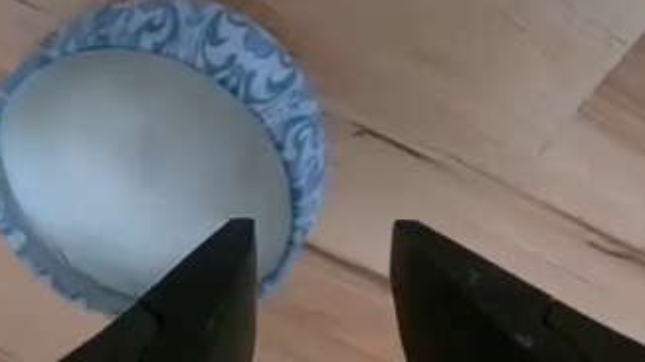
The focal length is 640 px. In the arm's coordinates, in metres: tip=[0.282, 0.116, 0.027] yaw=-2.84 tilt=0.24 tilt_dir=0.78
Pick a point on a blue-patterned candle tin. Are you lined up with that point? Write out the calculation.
Blue-patterned candle tin: at (155, 143)
Spot straight below the gripper: (358, 148)
Gap right in the picture ≈ -0.034 m
Gap up in the picture ≈ 0.012 m
Picture right, in the arm's axes = (cos(yaw), sin(yaw)) = (cos(-2.84), sin(-2.84)) = (-0.955, -0.297)
Picture up, in the arm's axes = (-sin(yaw), cos(yaw)) = (0.297, -0.955)
Move = gap right × picture right + gap up × picture up = -0.034 × (-0.955, -0.297) + 0.012 × (0.297, -0.955) = (0.036, -0.001) m
Goal = tip + move = (0.282, 0.116) + (0.036, -0.001) = (0.318, 0.115) m
Distance to move = √(0.036² + (-0.001)²) = 0.036 m
Lined up (within 0.02 m)? 0.036 ≥ 0.02, so no
